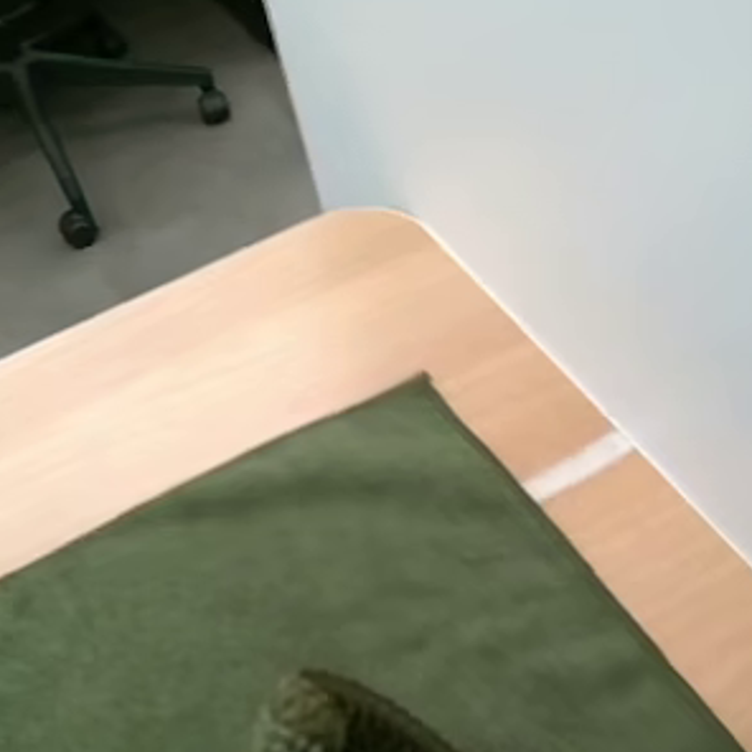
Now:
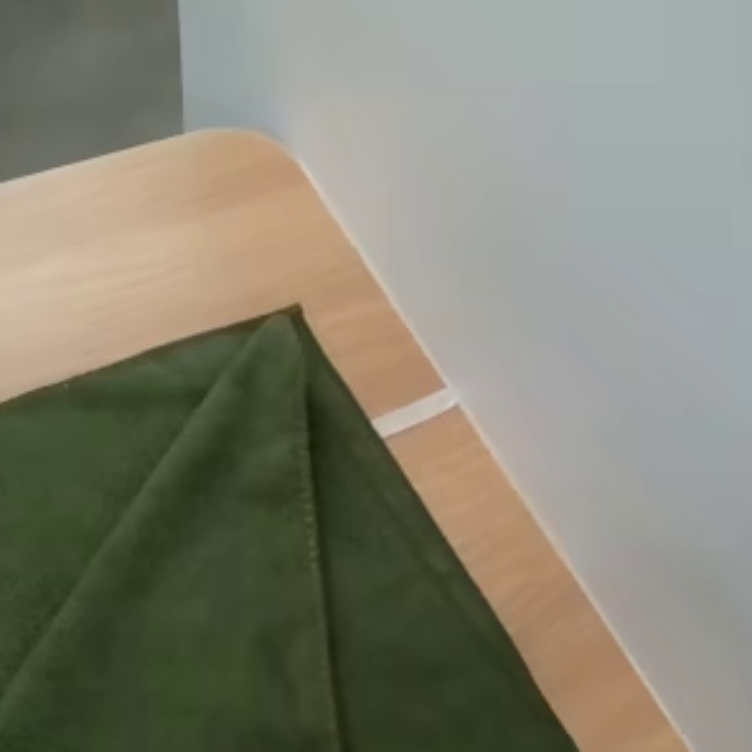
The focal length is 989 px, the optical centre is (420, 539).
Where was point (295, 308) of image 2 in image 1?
[421, 376]
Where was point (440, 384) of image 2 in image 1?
[609, 428]
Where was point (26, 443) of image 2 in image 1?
[120, 566]
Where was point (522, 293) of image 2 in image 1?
[669, 264]
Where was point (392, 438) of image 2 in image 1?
[551, 500]
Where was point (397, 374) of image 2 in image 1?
[553, 425]
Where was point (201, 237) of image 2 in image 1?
[316, 320]
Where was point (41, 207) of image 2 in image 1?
[149, 323]
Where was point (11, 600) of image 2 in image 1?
[94, 749]
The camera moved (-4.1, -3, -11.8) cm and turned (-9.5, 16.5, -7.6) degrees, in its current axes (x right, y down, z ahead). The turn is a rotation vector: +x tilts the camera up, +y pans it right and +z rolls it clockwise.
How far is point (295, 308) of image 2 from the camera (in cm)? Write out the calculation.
In image 1: (421, 376)
Lens distortion: small
Without the rotation = (421, 376) rotated by (9.5, -16.5, 7.6) degrees = (157, 172)
Shift in x = 157 - 295 = -138 px
Pixels from centre = 157 - 420 = -263 px
Depth = (focal length * move right - pixels from centre * move ahead) / shift = (989 * (-4.1) - (-263) * (-11.8)) / (-138) = (-4054.9 - 3103.4) / (-138) = -7158.3 / (-138) = 51.9 cm
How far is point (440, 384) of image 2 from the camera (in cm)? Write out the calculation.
In image 1: (609, 428)
Lens distortion: small
Without the rotation = (609, 428) rotated by (9.5, -16.5, 7.6) degrees = (348, 267)
Shift in y = 267 - 384 = -117 px
Pixels from centre = 267 - 539 = -272 px
Depth = (focal length * move down - pixels from centre * move ahead) / shift = (989 * (-3) - (-272) * (-11.8)) / (-117) = (-2967 - 3209.6) / (-117) = -6176.6 / (-117) = 52.8 cm
